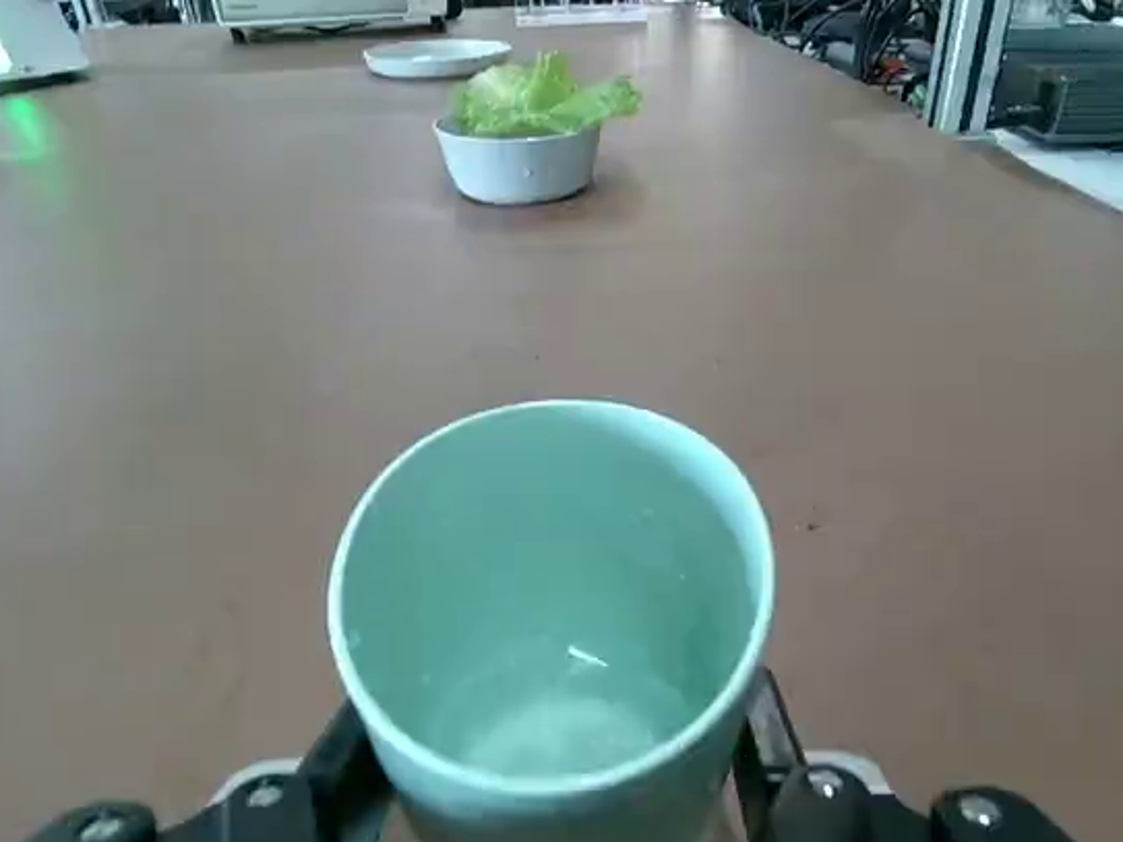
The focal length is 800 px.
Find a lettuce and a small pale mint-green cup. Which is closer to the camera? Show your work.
Lettuce: pixel (511, 100), depth ≈ 59.0 cm
Small pale mint-green cup: pixel (553, 584), depth ≈ 15.9 cm
Depths: 15.9 < 59.0
Closer to the camera: small pale mint-green cup
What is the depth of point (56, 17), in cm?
98.2
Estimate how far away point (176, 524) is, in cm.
27.1
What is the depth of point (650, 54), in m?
1.080
